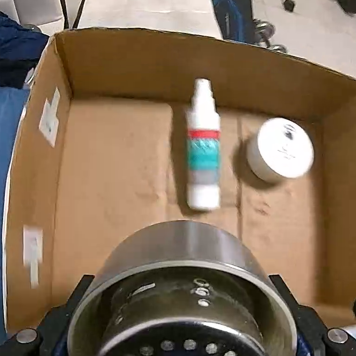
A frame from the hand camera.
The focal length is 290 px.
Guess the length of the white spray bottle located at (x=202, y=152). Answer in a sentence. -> I'd say 135 millimeters.
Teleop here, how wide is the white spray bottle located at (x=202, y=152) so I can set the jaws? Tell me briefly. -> Around 33 millimeters across.
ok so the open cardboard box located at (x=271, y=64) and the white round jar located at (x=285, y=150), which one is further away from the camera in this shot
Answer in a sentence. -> The white round jar is farther.
